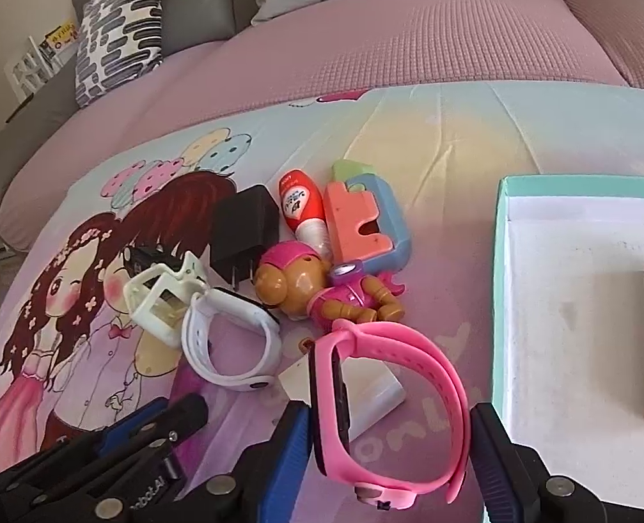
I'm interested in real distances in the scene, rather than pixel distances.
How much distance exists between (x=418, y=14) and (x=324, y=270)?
477 millimetres

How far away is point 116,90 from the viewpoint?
924 mm

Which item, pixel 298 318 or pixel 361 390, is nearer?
pixel 361 390

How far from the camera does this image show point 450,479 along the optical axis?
10.2cm

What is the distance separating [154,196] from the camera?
358mm

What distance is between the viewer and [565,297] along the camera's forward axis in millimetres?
160

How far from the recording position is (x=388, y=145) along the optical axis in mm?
277

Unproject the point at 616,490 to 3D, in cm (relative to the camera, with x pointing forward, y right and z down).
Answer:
(10.1, 11.1, 8.7)

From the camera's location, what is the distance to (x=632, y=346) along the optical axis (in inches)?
5.17

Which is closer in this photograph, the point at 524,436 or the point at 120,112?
the point at 524,436

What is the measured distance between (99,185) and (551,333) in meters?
0.519

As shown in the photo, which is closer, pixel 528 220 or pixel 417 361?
pixel 417 361

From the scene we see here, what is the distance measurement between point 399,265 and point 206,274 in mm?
135

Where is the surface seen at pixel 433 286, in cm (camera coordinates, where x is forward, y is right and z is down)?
(19.6, 5.7, 1.2)

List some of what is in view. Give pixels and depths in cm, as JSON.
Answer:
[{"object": "white charger", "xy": [373, 400], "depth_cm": 15.0}, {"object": "teal tray", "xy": [497, 304], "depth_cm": 14.3}]

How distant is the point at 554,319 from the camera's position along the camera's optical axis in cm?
15.6

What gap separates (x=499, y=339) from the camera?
136 millimetres

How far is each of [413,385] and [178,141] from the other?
0.397 meters
